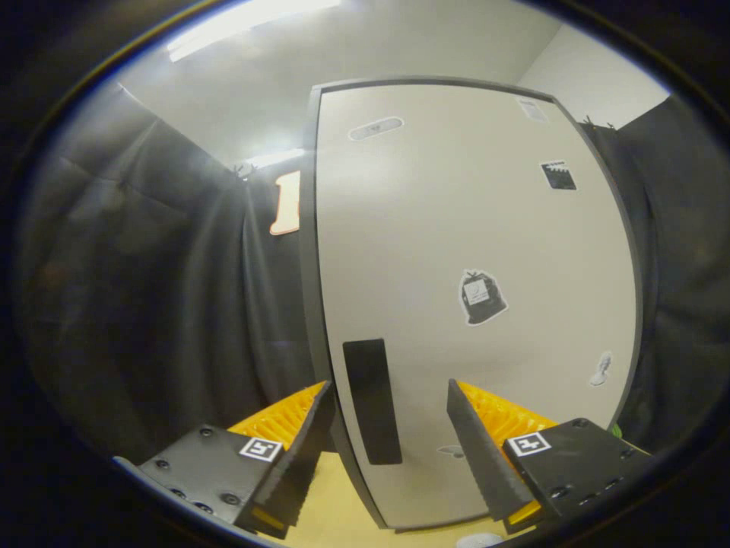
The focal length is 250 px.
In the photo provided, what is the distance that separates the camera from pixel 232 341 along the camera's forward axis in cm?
76.0

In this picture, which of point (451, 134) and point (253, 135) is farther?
point (253, 135)

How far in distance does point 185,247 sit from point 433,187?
0.838 meters

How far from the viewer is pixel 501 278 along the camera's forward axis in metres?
0.165

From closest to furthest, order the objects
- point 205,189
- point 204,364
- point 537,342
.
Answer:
1. point 537,342
2. point 204,364
3. point 205,189

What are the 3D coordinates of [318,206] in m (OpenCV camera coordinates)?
(-0.039, -0.063, 0.195)

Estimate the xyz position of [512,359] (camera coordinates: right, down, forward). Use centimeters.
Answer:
(11.8, 8.0, 16.6)

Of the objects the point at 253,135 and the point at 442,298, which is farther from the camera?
the point at 253,135

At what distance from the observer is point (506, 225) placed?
0.170 m

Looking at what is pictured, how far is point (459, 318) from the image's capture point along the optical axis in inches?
6.65

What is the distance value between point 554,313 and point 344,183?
8.66 inches

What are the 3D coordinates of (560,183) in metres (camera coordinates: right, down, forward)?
(0.180, -0.103, 0.166)

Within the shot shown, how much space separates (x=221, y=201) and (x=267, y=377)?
797 mm

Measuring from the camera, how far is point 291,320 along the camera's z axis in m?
0.784

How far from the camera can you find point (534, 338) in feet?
0.542

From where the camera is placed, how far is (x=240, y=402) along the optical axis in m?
0.683

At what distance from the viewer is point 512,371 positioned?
0.164 metres

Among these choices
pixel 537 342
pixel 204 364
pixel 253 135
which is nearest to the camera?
pixel 537 342

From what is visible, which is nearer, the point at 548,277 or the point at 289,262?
the point at 548,277

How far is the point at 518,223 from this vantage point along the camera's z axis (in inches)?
6.64

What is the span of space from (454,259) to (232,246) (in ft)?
3.048

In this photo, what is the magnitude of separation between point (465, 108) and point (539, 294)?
0.230 metres

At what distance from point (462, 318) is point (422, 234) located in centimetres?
7.8
